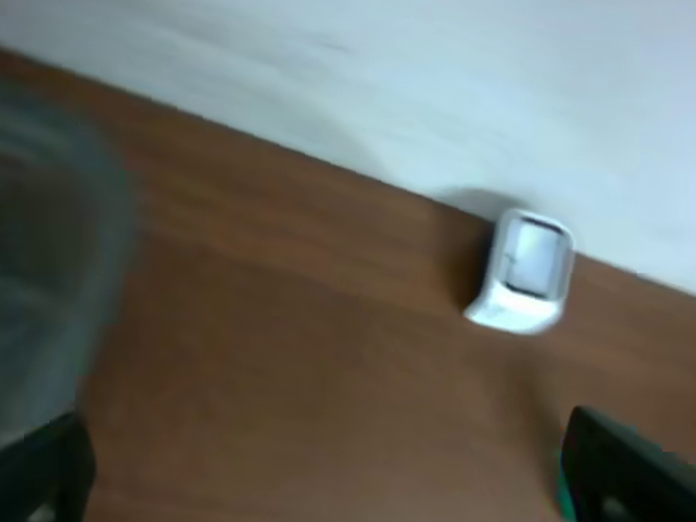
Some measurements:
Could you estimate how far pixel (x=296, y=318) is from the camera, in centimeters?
55 centimeters
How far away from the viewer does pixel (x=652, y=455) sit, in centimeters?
8 centimeters
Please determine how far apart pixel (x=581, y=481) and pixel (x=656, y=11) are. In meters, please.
0.42 meters
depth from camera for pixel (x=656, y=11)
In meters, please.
0.39 meters
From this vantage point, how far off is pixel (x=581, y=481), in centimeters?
9 centimeters
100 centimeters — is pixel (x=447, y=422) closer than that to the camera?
yes
